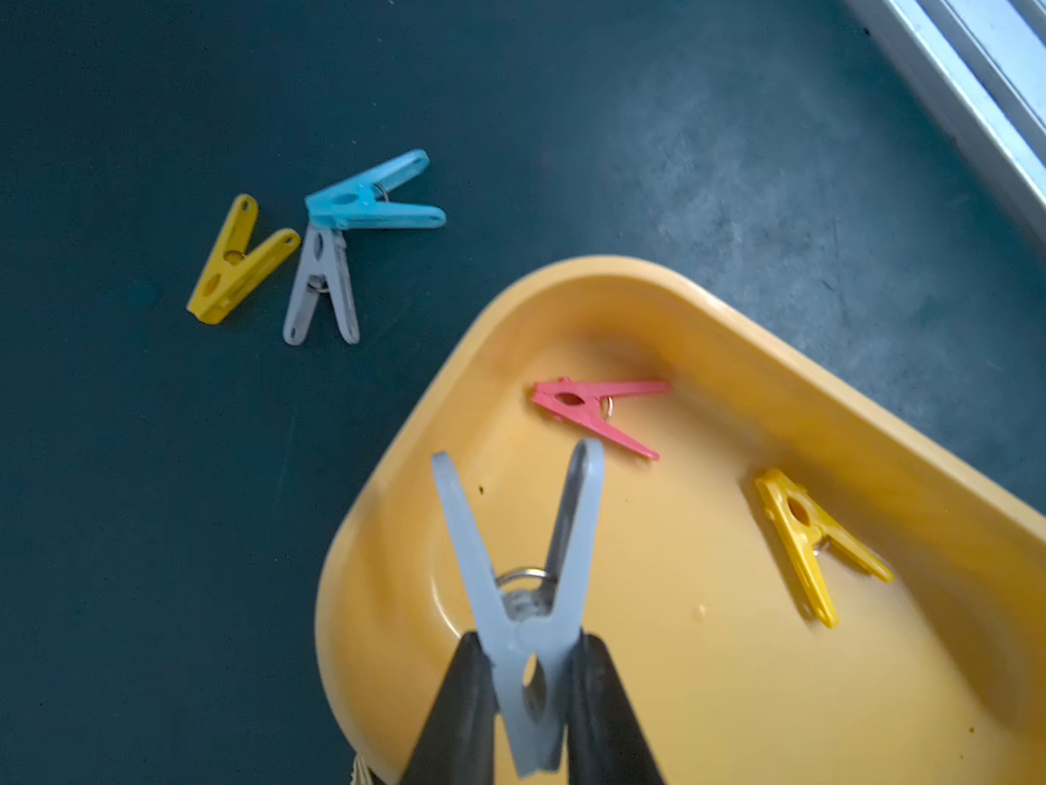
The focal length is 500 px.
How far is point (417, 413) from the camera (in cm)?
14.9
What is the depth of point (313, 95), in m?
0.230
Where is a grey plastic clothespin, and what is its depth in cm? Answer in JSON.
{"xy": [529, 620], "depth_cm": 8.6}
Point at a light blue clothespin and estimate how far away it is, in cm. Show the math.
Pixel: (352, 205)
Edges: (283, 336), (419, 150)
Apparent span = √((419 − 283)² + (336 − 150)²) = 230 px
Physical span ≈ 9.6 cm
Depth = focal length × physical span / apparent span = 500 × 9.6 / 230 = 20.9 cm
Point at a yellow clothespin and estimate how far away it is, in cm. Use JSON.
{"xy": [804, 524], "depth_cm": 19.5}
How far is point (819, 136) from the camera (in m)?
0.216
